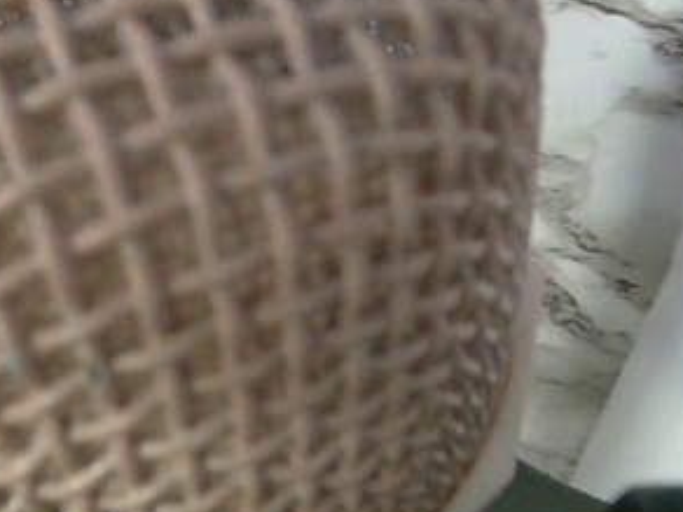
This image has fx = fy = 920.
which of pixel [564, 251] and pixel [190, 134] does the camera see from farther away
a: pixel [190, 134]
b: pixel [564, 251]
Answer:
b
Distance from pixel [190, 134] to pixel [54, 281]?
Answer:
1.1 centimetres
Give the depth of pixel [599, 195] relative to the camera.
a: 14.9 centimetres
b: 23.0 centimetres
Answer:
b
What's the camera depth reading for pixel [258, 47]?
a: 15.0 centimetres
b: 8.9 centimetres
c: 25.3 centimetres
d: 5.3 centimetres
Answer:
d
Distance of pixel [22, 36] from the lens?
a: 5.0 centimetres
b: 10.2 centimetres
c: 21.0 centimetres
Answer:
a
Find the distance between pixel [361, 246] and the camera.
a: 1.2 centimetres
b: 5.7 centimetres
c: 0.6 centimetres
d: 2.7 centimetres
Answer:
b
